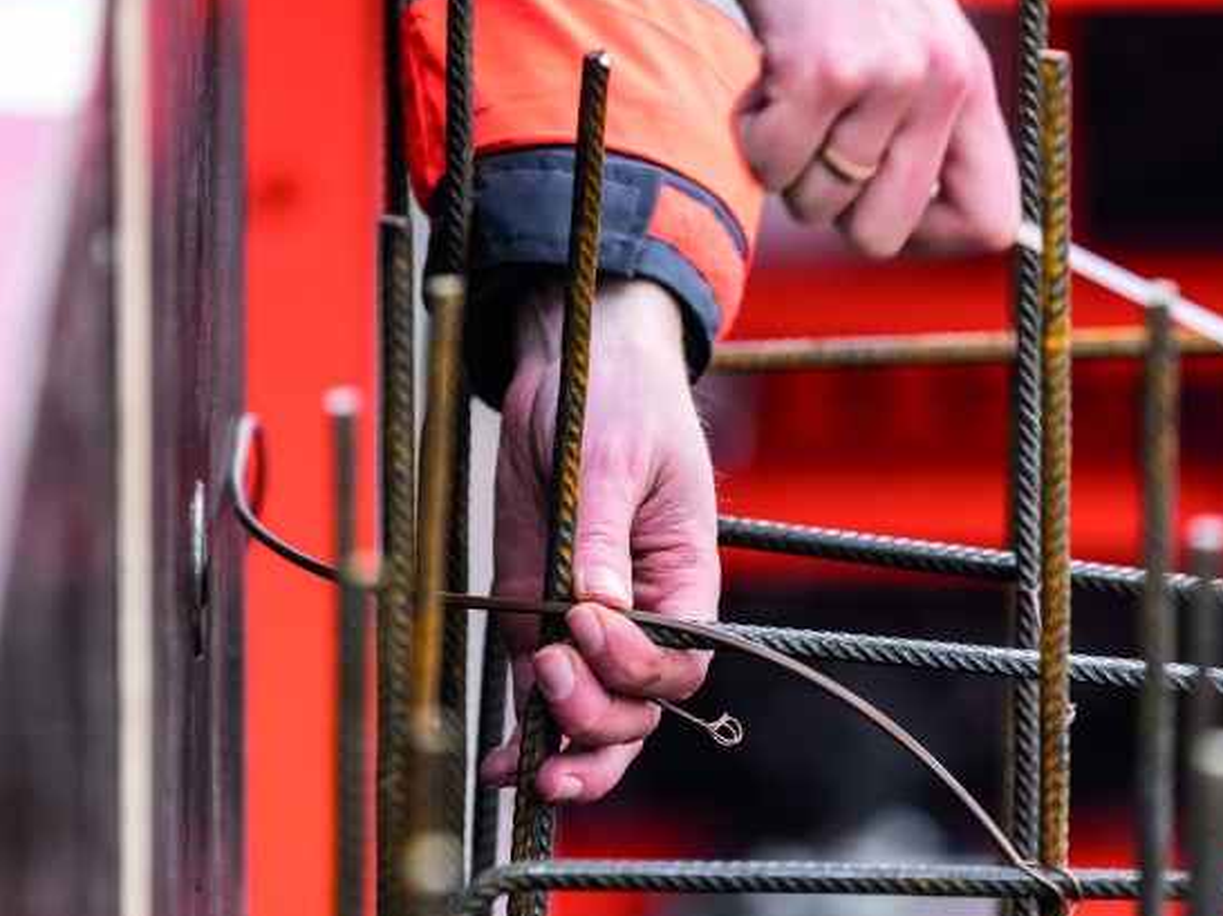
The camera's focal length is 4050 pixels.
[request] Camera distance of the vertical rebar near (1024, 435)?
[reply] 1.23m
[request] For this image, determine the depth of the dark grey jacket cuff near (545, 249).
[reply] 1.34m
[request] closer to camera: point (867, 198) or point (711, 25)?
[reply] point (867, 198)
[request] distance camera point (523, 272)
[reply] 1.35m
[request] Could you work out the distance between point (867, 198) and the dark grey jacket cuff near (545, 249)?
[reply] 0.16m
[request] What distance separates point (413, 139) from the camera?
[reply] 1.41m
